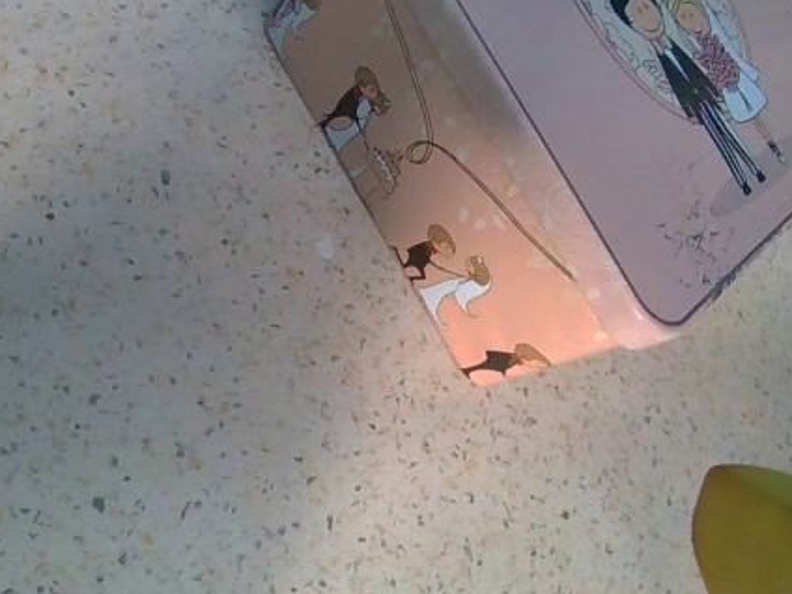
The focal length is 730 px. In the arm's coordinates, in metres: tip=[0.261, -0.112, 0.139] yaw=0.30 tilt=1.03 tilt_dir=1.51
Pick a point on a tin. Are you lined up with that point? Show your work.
Tin: pixel (602, 70)
Going straight down, the gripper lands at: (85, 547)
Offset right in the image ≈ 0.128 m
Offset up in the image ≈ 0.151 m
Image right, in the arm's axes = (cos(yaw), sin(yaw)) = (cos(0.30), sin(0.30)) = (0.955, 0.296)
Image up, in the arm's axes = (-sin(yaw), cos(yaw)) = (-0.296, 0.955)
Move = offset right × image right + offset up × image up = 0.128 × (0.955, 0.296) + 0.151 × (-0.296, 0.955) = (0.078, 0.182) m
Goal = tip + move = (0.261, -0.112) + (0.078, 0.182) = (0.339, 0.070) m
Distance to move = √(0.078² + 0.182²) = 0.198 m
Lined up (within 0.02 m)? 0.198 ≥ 0.02, so no
